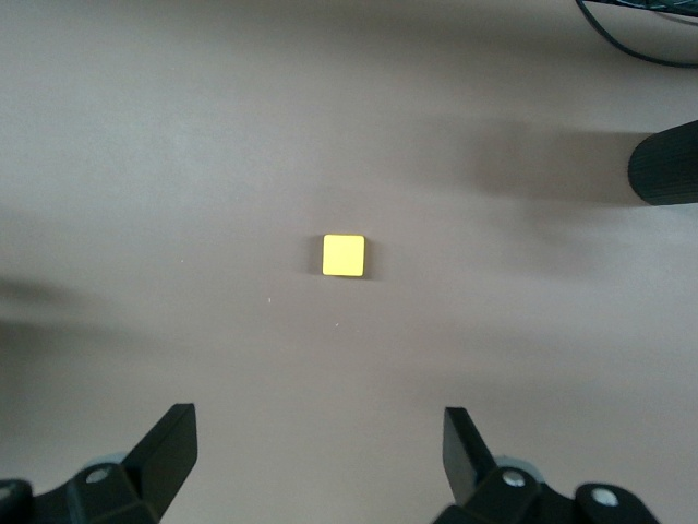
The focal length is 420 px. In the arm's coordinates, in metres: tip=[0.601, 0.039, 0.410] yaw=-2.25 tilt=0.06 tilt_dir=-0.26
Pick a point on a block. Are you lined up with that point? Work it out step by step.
Block: pixel (344, 255)
Spot straight below the gripper: (348, 288)
Offset right in the image: about -0.004 m
Offset up in the image: about 0.047 m
Image right, in the arm's axes = (cos(yaw), sin(yaw)) = (cos(-2.25), sin(-2.25)) = (-0.628, -0.778)
Image up, in the arm's axes = (-sin(yaw), cos(yaw)) = (0.778, -0.628)
Move = offset right * image right + offset up * image up = -0.004 * (-0.628, -0.778) + 0.047 * (0.778, -0.628) = (0.039, -0.026) m
New position = tip + move = (0.601, 0.039) + (0.039, -0.026) = (0.640, 0.013) m
Length of the move = sqrt(0.039^2 + (-0.026)^2) = 0.047 m
Lined up (within 0.02 m)? 0.047 >= 0.02, so no
